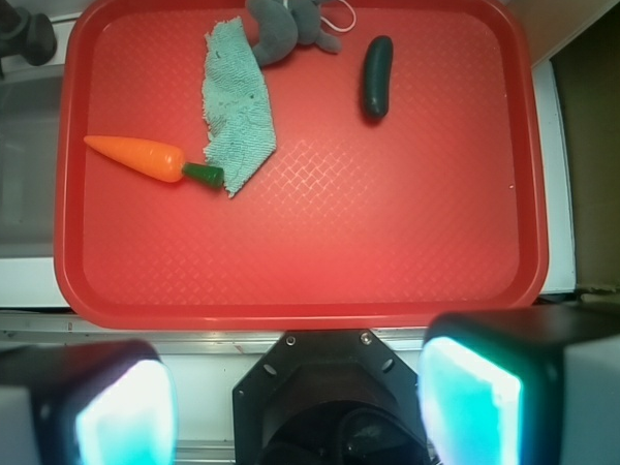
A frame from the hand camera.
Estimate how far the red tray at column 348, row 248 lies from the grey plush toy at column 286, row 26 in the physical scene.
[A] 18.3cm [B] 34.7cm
[A]
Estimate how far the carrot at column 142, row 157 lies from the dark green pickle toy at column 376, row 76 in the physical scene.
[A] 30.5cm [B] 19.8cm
[B]
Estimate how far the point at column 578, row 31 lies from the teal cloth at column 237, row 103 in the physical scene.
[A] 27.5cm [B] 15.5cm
[A]
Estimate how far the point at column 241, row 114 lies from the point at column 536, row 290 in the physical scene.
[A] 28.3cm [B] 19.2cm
[A]
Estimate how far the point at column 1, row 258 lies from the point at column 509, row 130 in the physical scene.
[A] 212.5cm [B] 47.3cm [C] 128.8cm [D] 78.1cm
[B]
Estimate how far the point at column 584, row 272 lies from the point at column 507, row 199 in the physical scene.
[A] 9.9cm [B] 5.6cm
[A]
